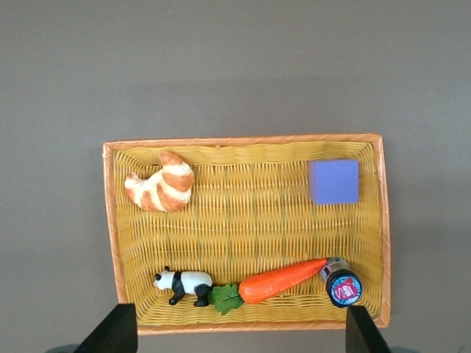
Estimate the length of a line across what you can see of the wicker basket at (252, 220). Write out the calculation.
True span ≈ 39.8 cm
Edges: (110, 238), (388, 229)
Apparent span = sqrt((388 - 110)^2 + (238 - 229)^2) = 278 px
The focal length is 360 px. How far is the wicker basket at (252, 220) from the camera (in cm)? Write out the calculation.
Depth = focal length * true span / apparent span = 360 * 39.8 / 278 = 51.5 cm
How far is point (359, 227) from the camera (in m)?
0.56
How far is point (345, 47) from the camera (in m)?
0.55
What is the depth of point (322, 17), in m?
0.55
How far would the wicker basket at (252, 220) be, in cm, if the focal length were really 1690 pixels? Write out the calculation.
Depth = focal length * true span / apparent span = 1690 * 39.8 / 278 = 241.9 cm
